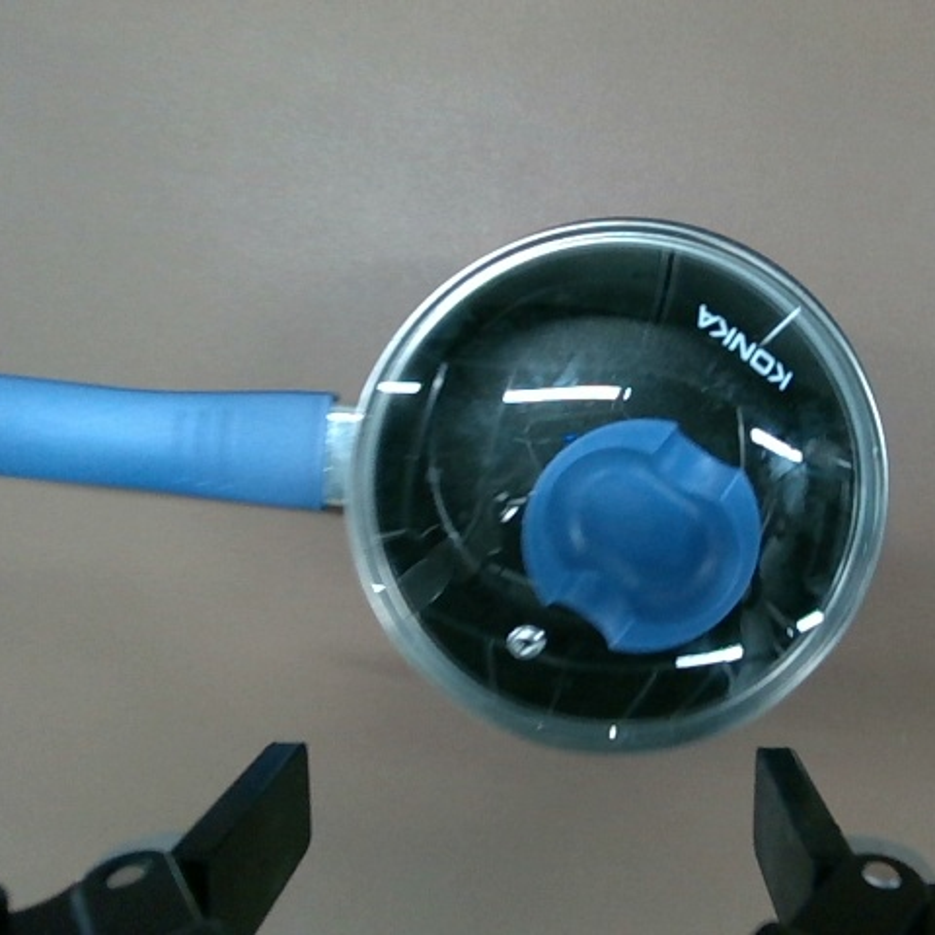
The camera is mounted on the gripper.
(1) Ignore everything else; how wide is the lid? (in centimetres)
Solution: 16.8 centimeters.
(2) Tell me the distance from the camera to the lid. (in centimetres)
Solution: 19.1 centimeters.
